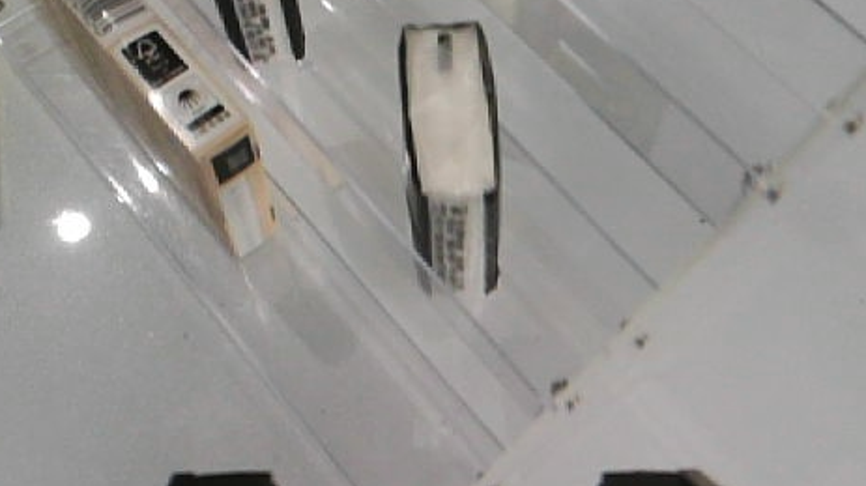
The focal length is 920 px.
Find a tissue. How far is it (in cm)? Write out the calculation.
Pixel: (451, 152)
Edges: (406, 166), (499, 160)
Apparent size = √((499 − 406)² + (166 − 160)²) = 93 px
True size ≈ 2.5 cm
Distance from the camera = focal length × true size / apparent size = 920 × 2.5 / 93 = 24.7 cm
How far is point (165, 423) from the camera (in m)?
0.372
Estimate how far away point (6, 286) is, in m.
0.391
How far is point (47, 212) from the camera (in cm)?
40.5
